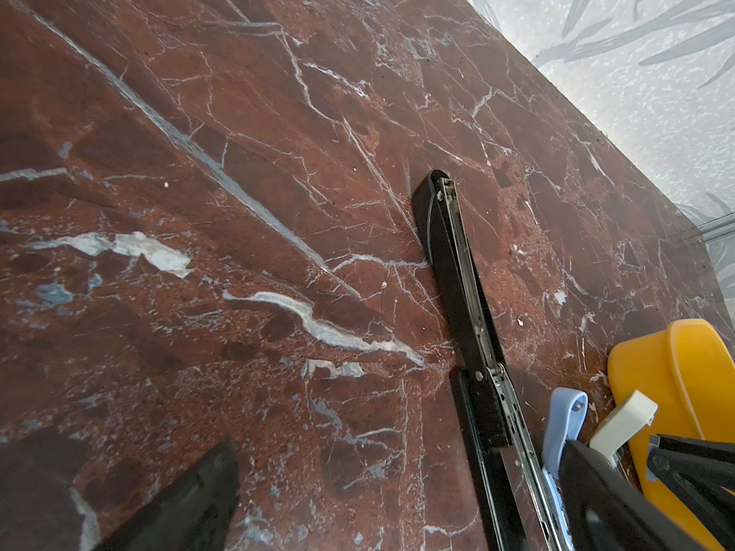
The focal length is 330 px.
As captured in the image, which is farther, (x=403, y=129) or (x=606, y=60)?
(x=606, y=60)

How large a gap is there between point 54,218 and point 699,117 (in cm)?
84.6

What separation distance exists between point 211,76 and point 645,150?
2.487 feet

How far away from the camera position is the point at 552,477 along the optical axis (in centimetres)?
22.5

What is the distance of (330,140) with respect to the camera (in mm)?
240

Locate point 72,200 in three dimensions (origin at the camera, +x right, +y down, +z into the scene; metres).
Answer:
(-0.130, -0.032, 0.159)

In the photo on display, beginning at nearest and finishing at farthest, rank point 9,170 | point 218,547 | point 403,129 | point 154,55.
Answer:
point 218,547 → point 9,170 → point 154,55 → point 403,129

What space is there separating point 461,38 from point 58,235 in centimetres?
43.3

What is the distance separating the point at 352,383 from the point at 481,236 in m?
0.175

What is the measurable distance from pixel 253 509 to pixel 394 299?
0.128m

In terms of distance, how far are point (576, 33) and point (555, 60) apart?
41 millimetres

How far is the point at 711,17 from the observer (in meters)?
0.417

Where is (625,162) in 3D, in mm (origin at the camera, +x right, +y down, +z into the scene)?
(474, -194, 555)

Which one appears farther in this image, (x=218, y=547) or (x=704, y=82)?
(x=704, y=82)

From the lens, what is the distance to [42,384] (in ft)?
0.445

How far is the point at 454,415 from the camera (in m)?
0.214

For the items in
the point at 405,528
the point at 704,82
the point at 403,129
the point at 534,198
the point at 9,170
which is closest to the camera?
the point at 9,170

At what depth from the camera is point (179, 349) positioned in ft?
0.519

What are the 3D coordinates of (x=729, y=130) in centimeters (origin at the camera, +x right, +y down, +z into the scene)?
(65.7, -24.6, 52.9)

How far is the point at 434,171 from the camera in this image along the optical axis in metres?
0.247

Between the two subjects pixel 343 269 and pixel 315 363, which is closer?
pixel 315 363

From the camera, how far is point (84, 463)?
0.133m

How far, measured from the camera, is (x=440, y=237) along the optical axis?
0.233 m
